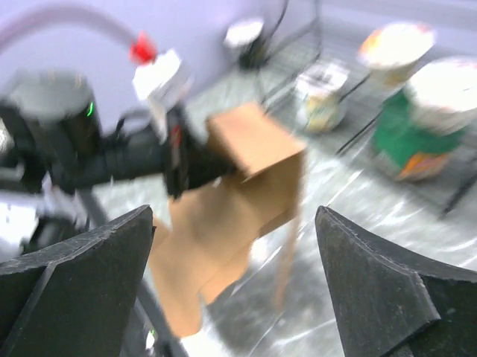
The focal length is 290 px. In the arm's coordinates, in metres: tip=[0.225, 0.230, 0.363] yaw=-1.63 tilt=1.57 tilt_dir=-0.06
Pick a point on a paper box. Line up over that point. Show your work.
Paper box: at (199, 256)
Spot straight below the gripper: (303, 344)
Offset right in the image ≈ -0.108 m
Offset up in the image ≈ 0.079 m
Image right, in the arm's axes = (cos(yaw), sin(yaw)) = (cos(-1.63), sin(-1.63)) = (-0.059, -0.998)
Image up, in the arm's axes = (-sin(yaw), cos(yaw)) = (0.998, -0.059)
Move = offset right * image right + offset up * image up = -0.108 * (-0.059, -0.998) + 0.079 * (0.998, -0.059) = (0.085, 0.103) m
Goal = tip + move = (0.225, 0.230) + (0.085, 0.103) = (0.310, 0.333) m
Length of the move = sqrt(0.085^2 + 0.103^2) = 0.134 m
Already lined up (within 0.02 m)? 0.134 >= 0.02, so no
